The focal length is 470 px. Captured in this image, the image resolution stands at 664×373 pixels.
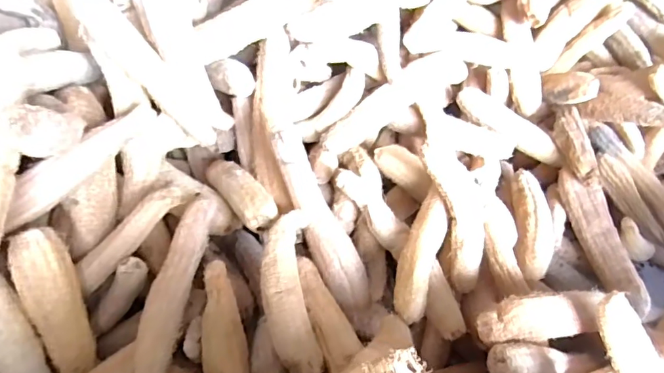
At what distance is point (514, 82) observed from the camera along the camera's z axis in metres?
1.21

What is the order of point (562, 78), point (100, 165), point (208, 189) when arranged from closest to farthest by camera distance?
point (100, 165), point (208, 189), point (562, 78)

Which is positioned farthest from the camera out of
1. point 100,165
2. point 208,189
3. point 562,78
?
point 562,78

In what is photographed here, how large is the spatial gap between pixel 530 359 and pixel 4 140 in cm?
80.4

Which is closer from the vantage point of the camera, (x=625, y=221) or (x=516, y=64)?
(x=625, y=221)

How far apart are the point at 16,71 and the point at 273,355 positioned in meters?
0.57

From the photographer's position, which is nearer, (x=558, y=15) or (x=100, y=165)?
(x=100, y=165)

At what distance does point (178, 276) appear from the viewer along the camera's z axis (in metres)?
0.83

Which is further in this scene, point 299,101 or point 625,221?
point 299,101

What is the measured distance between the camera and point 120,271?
0.86 metres

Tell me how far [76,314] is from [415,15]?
3.042ft

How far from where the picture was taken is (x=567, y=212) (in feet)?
3.38

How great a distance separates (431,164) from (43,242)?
638 mm

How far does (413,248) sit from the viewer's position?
0.84 metres

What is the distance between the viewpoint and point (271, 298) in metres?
0.77

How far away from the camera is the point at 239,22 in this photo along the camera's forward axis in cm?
99.7

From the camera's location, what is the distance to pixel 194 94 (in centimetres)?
95.9

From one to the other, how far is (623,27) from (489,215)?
795 millimetres

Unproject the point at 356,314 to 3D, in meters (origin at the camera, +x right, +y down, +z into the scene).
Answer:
(0.050, 0.246, 0.890)

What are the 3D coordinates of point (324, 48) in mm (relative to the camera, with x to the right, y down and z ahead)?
(-12, -309, 1068)

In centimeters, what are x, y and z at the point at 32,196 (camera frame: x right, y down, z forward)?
(-46.7, 1.8, 81.6)

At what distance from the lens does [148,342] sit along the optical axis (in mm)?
782

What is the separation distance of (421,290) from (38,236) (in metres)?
0.60
